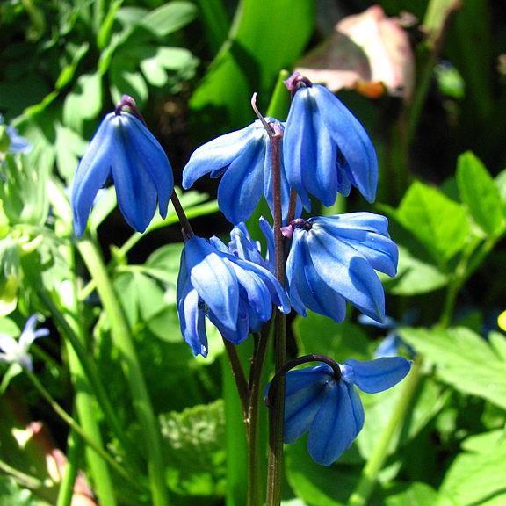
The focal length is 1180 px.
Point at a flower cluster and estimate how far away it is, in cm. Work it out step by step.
Pixel: (243, 265)
Opposite edges: (127, 97), (375, 389)
Size in pixels = √((375 - 127)² + (389 - 97)²) = 383 px
True size ≈ 4.6 cm
Distance = focal length × true size / size in pixels = 1180 × 4.6 / 383 = 14.2 cm
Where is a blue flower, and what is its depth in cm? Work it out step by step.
Pixel: (335, 402)
Opposite edges: (285, 441), (401, 357)
Size in pixels = √((401 - 285)² + (441 - 357)²) = 143 px
True size ≈ 1.9 cm
Distance = focal length × true size / size in pixels = 1180 × 1.9 / 143 = 15.7 cm
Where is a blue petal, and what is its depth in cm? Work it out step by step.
Pixel: (91, 174)
Opposite edges: (75, 234), (111, 113)
Size in pixels = √((111 - 75)² + (234 - 113)²) = 126 px
True size ≈ 1.5 cm
Distance = focal length × true size / size in pixels = 1180 × 1.5 / 126 = 14.0 cm
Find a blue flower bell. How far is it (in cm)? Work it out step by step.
Pixel: (126, 169)
Opposite edges: (127, 222), (131, 99)
Size in pixels = √((131 - 127)² + (222 - 99)²) = 123 px
True size ≈ 1.5 cm
Distance = focal length × true size / size in pixels = 1180 × 1.5 / 123 = 14.4 cm
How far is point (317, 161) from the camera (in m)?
0.141
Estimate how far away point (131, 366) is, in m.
0.207
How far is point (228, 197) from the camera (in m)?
0.151
